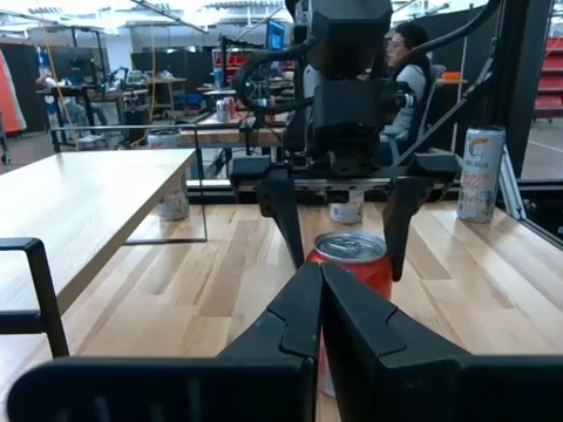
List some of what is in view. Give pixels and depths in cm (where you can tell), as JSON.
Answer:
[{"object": "can", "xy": [353, 260], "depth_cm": 26.6}, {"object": "person", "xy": [408, 65]}]

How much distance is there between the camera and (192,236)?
625 millimetres

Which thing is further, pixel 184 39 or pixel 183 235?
pixel 184 39

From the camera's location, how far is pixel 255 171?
0.978ft

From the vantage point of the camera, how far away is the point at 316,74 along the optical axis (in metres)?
0.324

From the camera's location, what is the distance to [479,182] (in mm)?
619

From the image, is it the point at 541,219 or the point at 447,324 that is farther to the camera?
the point at 541,219

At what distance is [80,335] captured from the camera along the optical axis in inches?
15.34

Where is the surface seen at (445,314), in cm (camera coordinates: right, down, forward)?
(17.6, 11.2, 40.3)

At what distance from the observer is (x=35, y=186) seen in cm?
37.5

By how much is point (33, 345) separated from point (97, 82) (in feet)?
13.969

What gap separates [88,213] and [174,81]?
13.689 feet

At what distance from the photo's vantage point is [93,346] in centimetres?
37.3

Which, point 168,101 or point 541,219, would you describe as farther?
point 168,101

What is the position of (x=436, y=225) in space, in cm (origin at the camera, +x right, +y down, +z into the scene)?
(26.1, 2.5, 63.1)

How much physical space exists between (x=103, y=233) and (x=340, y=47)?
0.218 metres

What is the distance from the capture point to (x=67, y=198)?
33.6 centimetres

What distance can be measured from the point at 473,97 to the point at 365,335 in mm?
748
